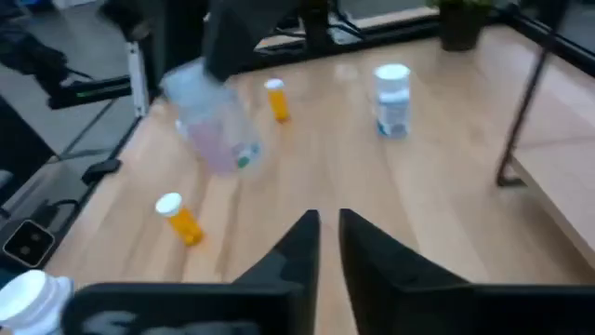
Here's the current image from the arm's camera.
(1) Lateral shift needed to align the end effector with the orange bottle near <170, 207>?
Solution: 13.6 cm to the left
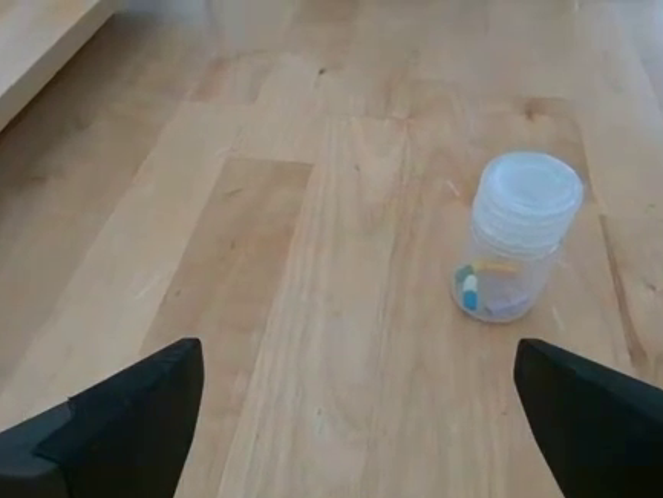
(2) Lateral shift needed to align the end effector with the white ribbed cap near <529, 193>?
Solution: 5.9 cm to the right
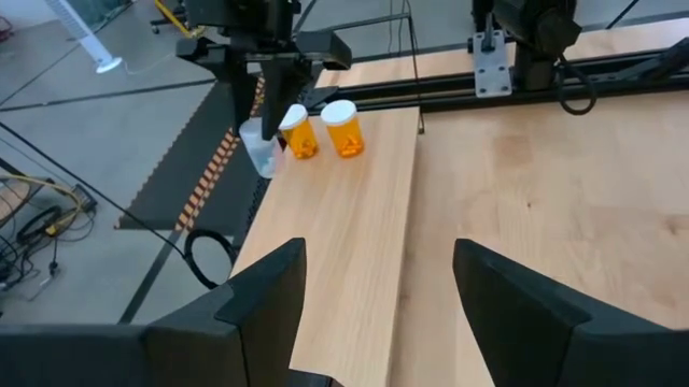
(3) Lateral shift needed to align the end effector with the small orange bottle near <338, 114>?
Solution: 2.2 cm to the left
